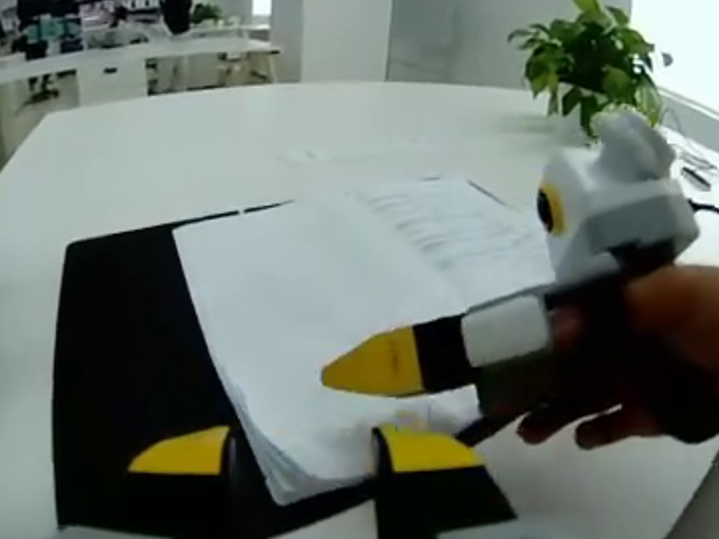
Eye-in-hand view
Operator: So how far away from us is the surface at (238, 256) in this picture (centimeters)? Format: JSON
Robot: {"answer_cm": 35.4}
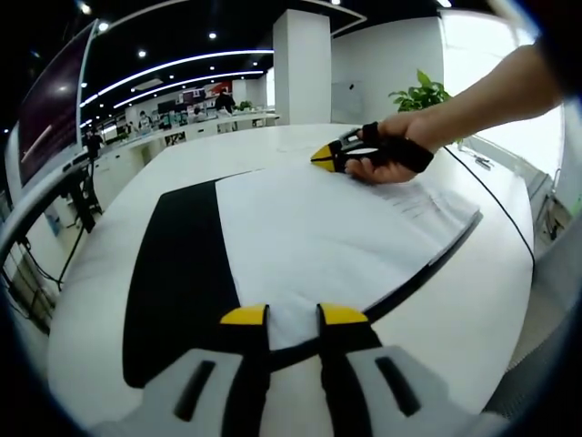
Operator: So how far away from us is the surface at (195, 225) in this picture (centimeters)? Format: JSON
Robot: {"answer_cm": 21.0}
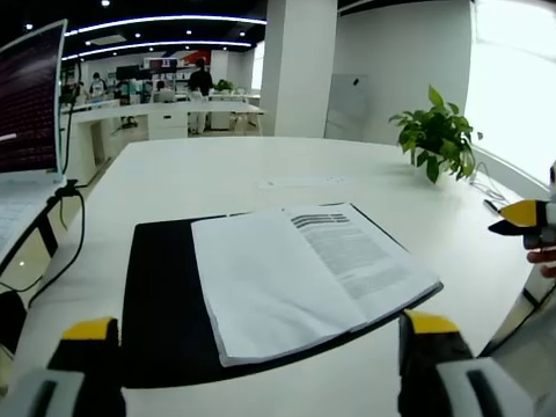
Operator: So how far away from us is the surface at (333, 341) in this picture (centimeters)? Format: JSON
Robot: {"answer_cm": 25.9}
